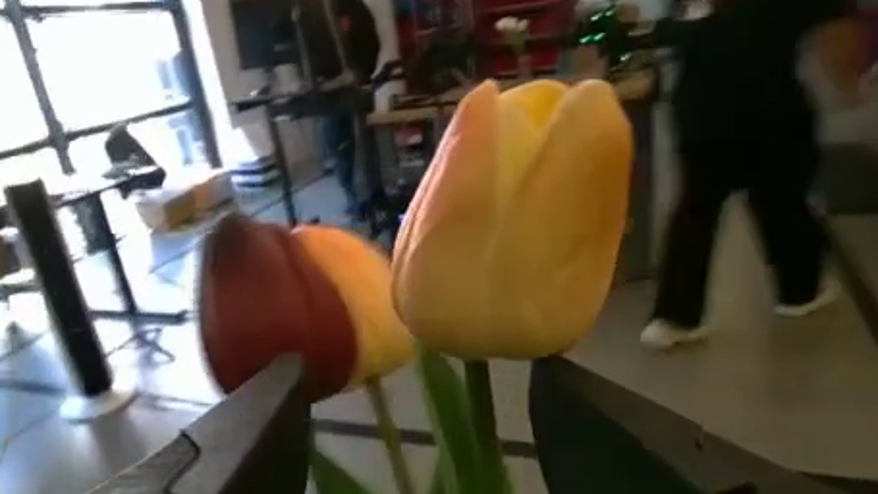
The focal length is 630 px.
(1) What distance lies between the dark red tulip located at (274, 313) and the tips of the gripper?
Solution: 43 mm.
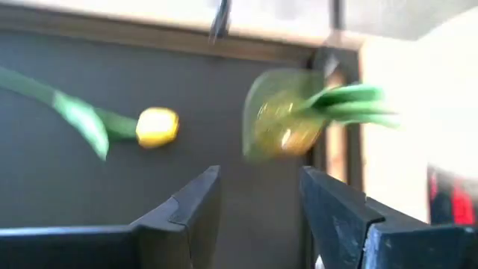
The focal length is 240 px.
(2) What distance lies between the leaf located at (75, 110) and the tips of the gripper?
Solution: 301 mm.
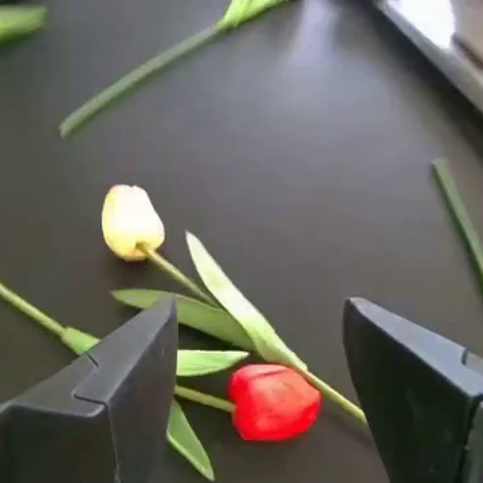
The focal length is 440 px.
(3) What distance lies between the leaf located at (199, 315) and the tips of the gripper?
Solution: 142 mm.
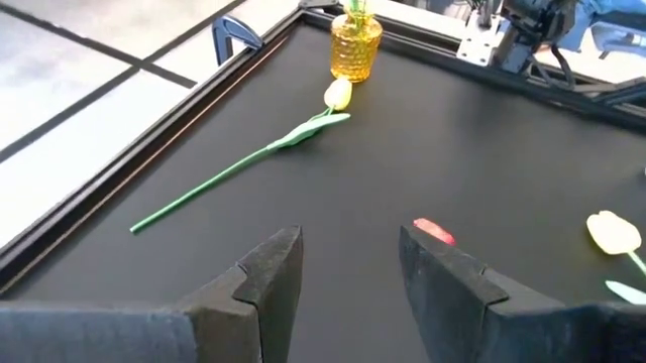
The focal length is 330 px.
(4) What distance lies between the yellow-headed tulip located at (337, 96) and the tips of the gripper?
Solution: 356 mm.
